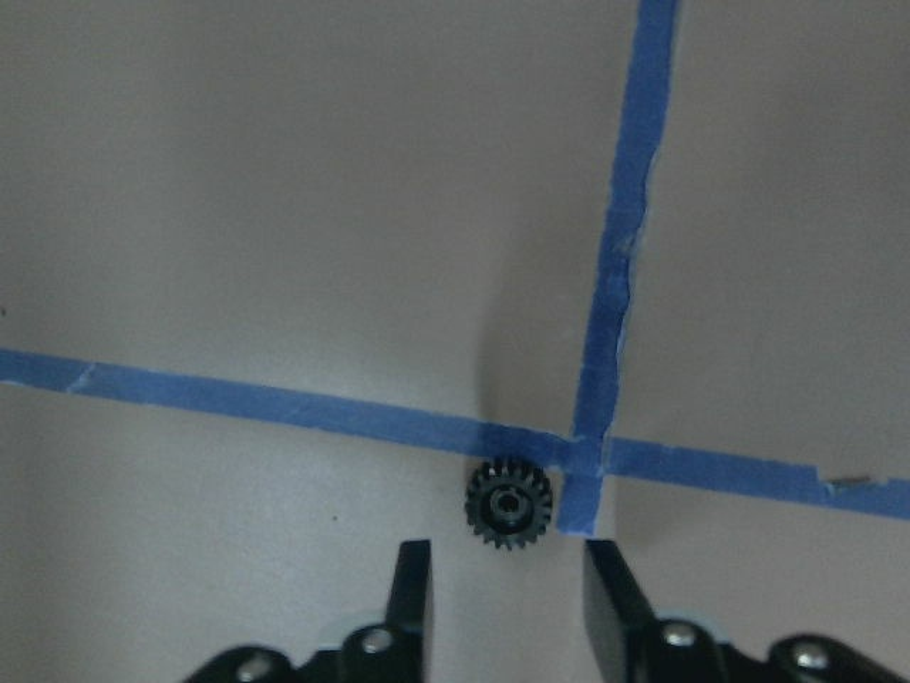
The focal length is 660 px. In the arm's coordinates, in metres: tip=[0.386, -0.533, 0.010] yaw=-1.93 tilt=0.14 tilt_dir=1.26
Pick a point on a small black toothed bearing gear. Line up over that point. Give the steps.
Small black toothed bearing gear: at (509, 491)
Spot straight below the gripper: (510, 551)
Gap right in the picture: about 0.000 m
Gap up in the picture: about 0.020 m
Picture right, in the arm's axes = (cos(yaw), sin(yaw)) = (cos(-1.93), sin(-1.93)) = (-0.352, -0.936)
Picture up, in the arm's axes = (-sin(yaw), cos(yaw)) = (0.936, -0.352)
Move = gap right * picture right + gap up * picture up = 0.000 * (-0.352, -0.936) + 0.020 * (0.936, -0.352) = (0.019, -0.007) m
Target = tip + move = (0.386, -0.533) + (0.019, -0.007) = (0.405, -0.540) m
Length of the move = sqrt(0.019^2 + (-0.007)^2) = 0.02025 m
Lined up to begin with (within 0.02 m)? 0.02025 >= 0.02, so no
